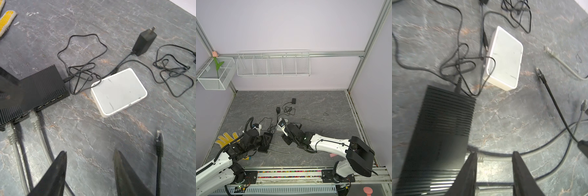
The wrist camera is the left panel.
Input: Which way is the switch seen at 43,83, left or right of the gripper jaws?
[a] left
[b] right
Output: [a] left
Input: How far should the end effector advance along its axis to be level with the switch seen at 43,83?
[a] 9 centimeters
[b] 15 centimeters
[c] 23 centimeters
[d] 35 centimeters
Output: [b] 15 centimeters
